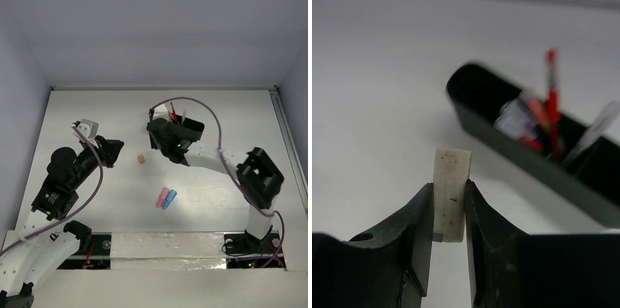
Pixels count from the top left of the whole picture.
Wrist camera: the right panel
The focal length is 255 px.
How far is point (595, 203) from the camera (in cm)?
24.1
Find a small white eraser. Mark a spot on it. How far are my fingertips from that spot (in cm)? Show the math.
Where the fingertips would meet: at (450, 188), depth ≈ 14.9 cm
Small white eraser: at (452, 196), depth ≈ 14.7 cm
Forward = object depth - fingertip depth = 14.7 - 14.9 = -0.2 cm
Right of the fingertips ≈ 0.1 cm
Down from the fingertips ≈ 0.4 cm
Total distance = sqrt(forward^2 + right^2 + down^2) = sqrt((-0.2)^2 + 0.1^2 + 0.4^2) = 0.5 cm
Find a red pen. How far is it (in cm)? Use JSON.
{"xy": [552, 90], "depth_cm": 22.2}
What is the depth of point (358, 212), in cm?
33.9
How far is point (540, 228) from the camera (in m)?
0.307
